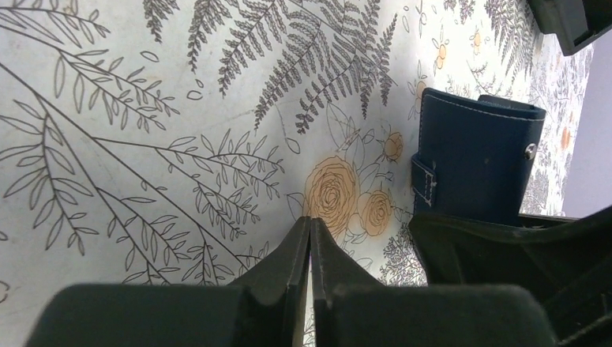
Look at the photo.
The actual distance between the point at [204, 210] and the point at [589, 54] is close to 0.803 m.
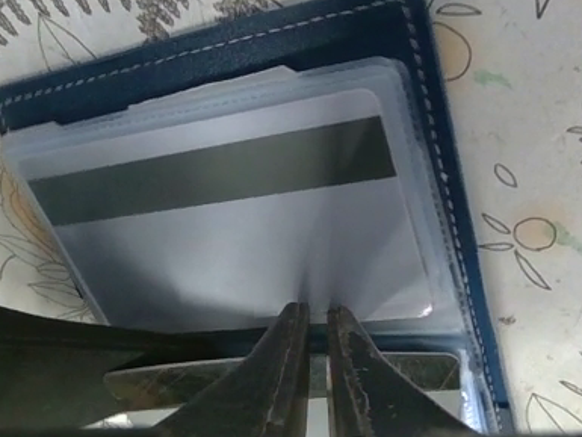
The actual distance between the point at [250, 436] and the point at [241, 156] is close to 0.077 m.
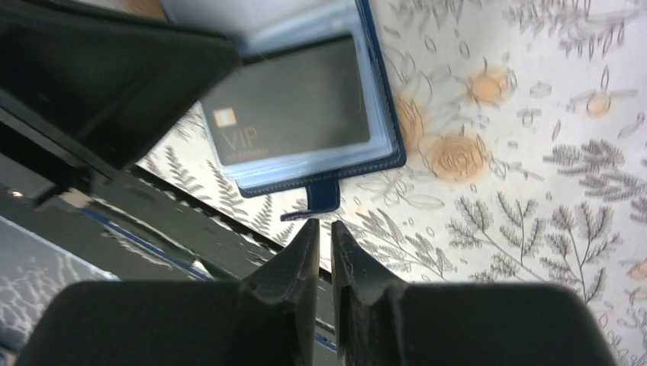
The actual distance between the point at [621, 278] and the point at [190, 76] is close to 0.252 m.
